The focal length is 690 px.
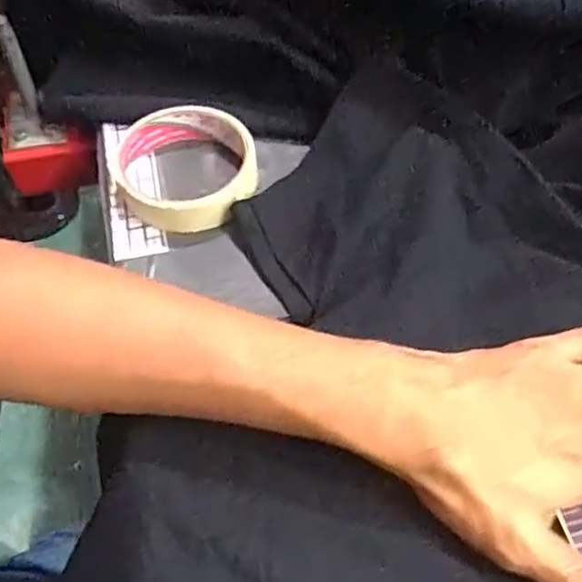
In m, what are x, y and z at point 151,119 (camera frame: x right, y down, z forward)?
(-0.091, -0.112, 0.452)

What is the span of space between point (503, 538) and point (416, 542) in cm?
4.2

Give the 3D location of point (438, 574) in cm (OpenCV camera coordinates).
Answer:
(6.7, 12.8, 30.8)

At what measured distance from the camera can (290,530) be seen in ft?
1.064

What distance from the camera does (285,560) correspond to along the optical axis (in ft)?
1.040

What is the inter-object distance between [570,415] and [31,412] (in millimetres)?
1188

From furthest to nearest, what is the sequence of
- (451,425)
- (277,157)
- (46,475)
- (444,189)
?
(46,475) → (277,157) → (444,189) → (451,425)

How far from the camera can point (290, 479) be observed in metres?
0.335

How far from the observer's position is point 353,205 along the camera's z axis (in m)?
0.414

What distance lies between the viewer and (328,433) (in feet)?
1.000

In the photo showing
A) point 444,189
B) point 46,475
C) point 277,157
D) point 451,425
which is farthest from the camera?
point 46,475

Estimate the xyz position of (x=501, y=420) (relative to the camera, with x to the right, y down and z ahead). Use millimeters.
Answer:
(93, 57, 302)

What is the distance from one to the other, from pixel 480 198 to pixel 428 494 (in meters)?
0.191

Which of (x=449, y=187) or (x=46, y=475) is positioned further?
(x=46, y=475)

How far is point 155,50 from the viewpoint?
47.4 cm

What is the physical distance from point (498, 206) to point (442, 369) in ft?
0.474

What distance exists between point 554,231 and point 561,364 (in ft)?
0.353

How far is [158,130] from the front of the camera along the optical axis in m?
0.459

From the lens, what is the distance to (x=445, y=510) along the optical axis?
11.82 inches

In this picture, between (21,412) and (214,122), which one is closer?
(214,122)

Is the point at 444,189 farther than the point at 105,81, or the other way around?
the point at 105,81

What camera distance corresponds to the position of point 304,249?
411mm

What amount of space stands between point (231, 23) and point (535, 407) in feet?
1.032
